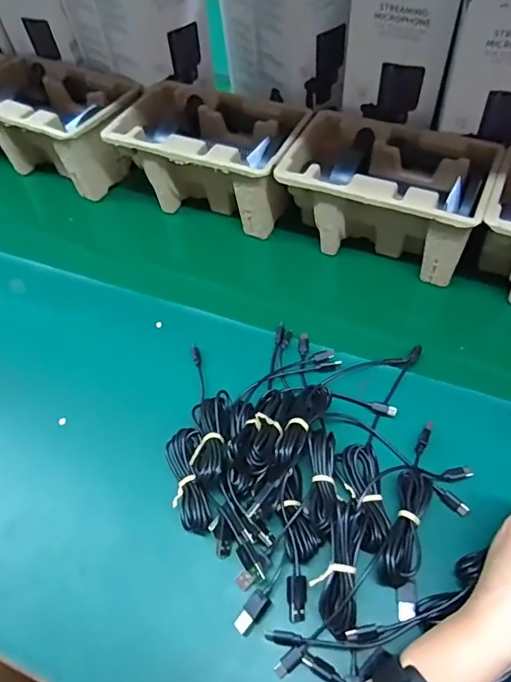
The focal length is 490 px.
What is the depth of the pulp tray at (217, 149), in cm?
65.0
